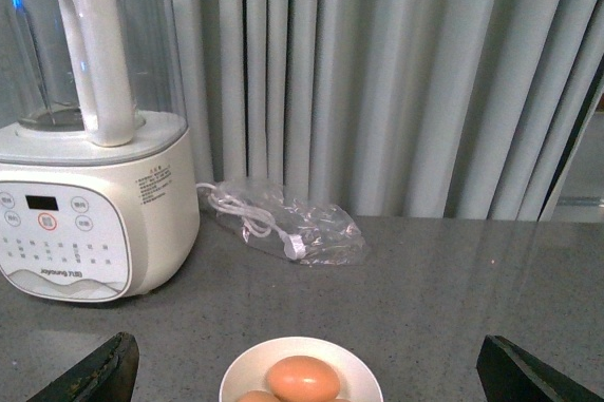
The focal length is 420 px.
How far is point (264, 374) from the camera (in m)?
0.347
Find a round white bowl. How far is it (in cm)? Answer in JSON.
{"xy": [246, 374], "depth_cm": 33.7}
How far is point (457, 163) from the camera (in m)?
0.650
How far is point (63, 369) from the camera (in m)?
0.386
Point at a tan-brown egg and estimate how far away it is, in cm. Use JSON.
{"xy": [302, 381], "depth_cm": 32.0}
